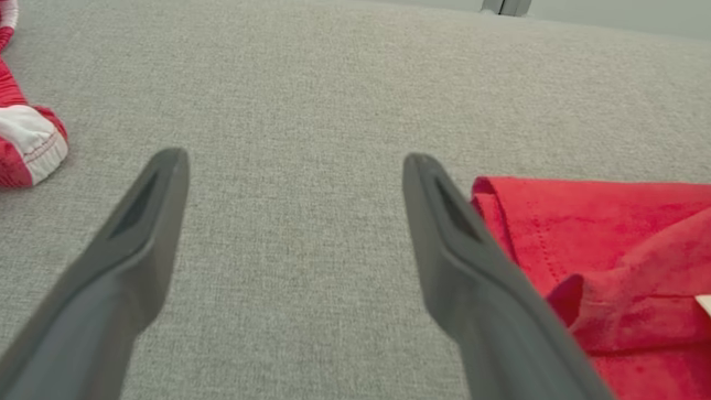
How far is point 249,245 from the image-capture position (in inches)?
9.04

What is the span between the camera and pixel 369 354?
0.21 metres

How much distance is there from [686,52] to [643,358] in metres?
0.35

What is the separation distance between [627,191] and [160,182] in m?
0.24

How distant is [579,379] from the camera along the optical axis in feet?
0.23

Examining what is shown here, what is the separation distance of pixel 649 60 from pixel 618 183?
8.53 inches

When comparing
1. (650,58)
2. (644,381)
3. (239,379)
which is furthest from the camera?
(650,58)

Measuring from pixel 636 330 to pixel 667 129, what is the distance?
185 millimetres

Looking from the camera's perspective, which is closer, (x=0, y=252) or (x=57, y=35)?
(x=0, y=252)

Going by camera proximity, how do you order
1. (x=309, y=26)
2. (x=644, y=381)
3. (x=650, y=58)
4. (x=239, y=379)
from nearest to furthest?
(x=239, y=379) → (x=644, y=381) → (x=309, y=26) → (x=650, y=58)

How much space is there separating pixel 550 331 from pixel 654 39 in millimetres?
502

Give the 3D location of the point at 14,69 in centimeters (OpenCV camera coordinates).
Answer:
(-20.6, -7.8, 29.5)

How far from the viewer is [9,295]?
0.631ft

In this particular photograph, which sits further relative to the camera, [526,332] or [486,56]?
[486,56]

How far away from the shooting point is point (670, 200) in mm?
273

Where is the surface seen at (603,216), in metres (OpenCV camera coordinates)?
(0.109, 0.007, 0.258)

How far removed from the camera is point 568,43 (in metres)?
0.44

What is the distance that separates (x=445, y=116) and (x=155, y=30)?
0.682 ft

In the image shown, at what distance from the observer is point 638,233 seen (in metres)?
0.26

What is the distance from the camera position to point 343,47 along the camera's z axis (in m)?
0.37

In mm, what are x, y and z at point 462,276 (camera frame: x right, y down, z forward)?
(15, 11, 82)

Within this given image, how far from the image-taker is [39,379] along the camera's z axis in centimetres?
5.9

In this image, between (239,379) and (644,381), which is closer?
(239,379)
